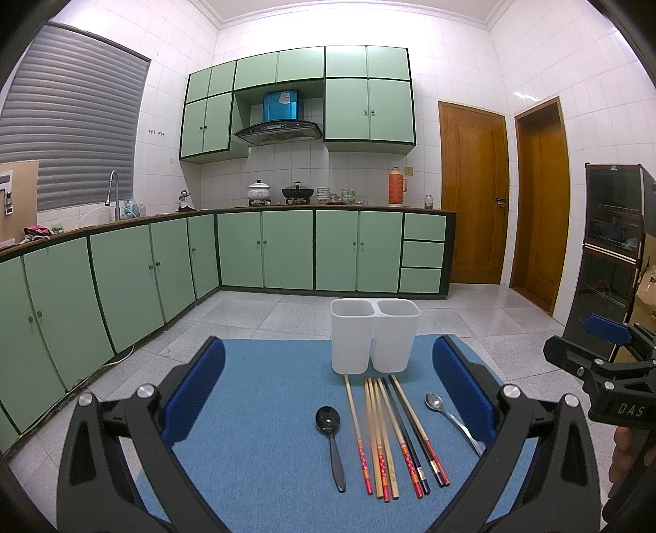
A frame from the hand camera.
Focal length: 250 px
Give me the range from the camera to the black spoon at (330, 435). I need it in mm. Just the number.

288

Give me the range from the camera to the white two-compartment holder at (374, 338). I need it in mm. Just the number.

412

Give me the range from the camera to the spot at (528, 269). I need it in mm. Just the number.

2238

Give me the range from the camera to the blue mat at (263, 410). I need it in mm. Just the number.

330

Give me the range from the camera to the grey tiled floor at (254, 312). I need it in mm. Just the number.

1866

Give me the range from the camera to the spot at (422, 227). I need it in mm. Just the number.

1979

